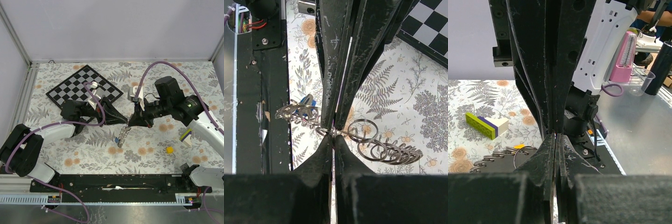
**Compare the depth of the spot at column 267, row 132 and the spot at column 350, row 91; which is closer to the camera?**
The spot at column 350, row 91

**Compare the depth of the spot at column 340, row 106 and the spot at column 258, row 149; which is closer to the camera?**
The spot at column 340, row 106

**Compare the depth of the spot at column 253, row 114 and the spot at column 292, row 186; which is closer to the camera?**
The spot at column 292, row 186

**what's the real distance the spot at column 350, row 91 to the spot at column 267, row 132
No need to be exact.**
Approximately 352 mm

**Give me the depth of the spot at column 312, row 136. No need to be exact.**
Approximately 414 mm

